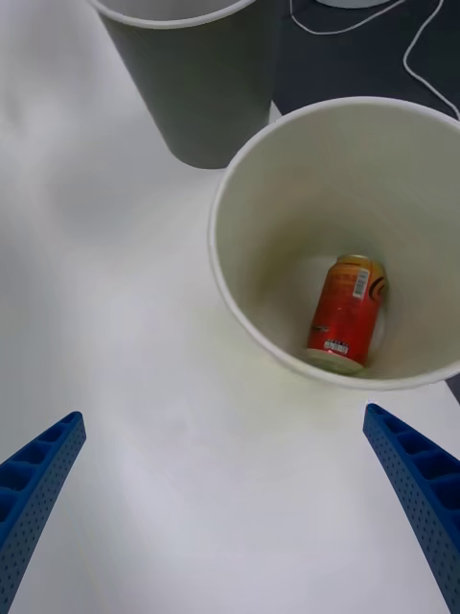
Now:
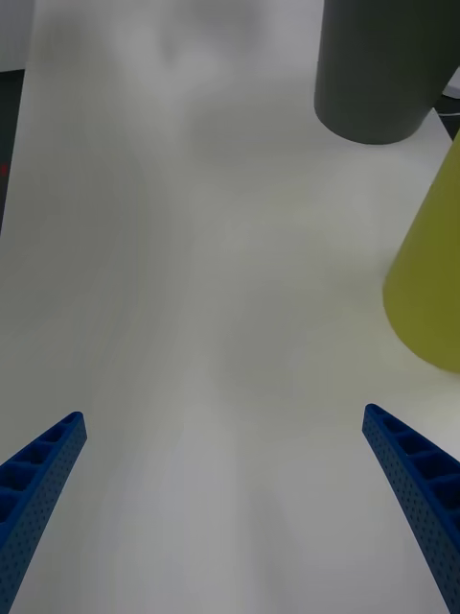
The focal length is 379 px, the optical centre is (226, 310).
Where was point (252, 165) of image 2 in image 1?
[119, 224]
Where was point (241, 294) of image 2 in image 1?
[135, 359]
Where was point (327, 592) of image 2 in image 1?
[248, 586]
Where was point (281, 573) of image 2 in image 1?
[212, 583]
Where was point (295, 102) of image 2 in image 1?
[145, 139]
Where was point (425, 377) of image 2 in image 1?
[300, 391]
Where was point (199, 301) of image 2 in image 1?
[102, 377]
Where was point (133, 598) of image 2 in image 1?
out of view
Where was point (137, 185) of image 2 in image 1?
[21, 278]
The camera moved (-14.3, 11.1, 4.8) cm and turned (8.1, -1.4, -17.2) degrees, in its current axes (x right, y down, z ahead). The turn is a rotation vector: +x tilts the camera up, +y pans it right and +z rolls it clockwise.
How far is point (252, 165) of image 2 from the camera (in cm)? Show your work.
In image 1: (119, 224)
Lens distortion: small
Without the rotation = (119, 224) rotated by (-8.1, 1.4, 17.2) degrees = (153, 253)
Disparity in x = 153 - 252 = -99 px
Pixels from centre = 153 - 226 = -73 px
Depth = (focal length * move right - pixels from centre * move ahead) / disparity = (379 * (-14.3) - (-73) * 4.8) / (-99) = (-5419.7 - (-350.4)) / (-99) = -5069.3 / (-99) = 51.2 cm
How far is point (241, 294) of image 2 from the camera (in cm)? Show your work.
In image 1: (135, 359)
Lens distortion: small
Without the rotation = (135, 359) rotated by (-8.1, 1.4, 17.2) degrees = (124, 385)
Disparity in x = 124 - 241 = -117 px
Pixels from centre = 124 - 226 = -102 px
Depth = (focal length * move right - pixels from centre * move ahead) / disparity = (379 * (-14.3) - (-102) * 4.8) / (-117) = (-5419.7 - (-489.6)) / (-117) = -4930.1 / (-117) = 42.1 cm
